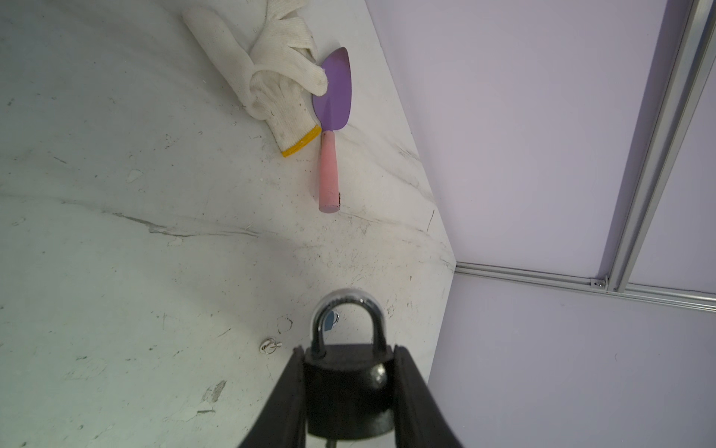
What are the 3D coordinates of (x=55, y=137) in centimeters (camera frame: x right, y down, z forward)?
(-18.8, -4.9, 15.9)

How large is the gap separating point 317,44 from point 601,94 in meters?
0.438

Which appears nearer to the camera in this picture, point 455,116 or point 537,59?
point 537,59

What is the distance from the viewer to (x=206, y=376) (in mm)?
234

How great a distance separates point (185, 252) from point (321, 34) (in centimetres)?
30.1

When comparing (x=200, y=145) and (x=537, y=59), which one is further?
(x=537, y=59)

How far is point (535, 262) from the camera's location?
733mm

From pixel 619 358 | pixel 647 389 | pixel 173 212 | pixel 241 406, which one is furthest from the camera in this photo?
pixel 619 358

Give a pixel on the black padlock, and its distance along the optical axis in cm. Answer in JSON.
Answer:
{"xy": [344, 391], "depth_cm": 8.0}

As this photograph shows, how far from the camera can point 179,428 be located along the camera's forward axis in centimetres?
21.8

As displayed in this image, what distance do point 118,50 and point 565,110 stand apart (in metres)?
0.588

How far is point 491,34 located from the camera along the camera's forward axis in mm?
395

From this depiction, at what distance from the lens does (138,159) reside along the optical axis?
7.55 inches

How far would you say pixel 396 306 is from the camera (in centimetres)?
52.4

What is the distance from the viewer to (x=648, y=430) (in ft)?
1.672

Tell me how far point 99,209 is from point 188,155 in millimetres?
71

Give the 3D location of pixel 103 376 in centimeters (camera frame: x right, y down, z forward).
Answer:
(-17.7, 10.4, 18.0)

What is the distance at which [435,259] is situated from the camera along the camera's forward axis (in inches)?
27.54
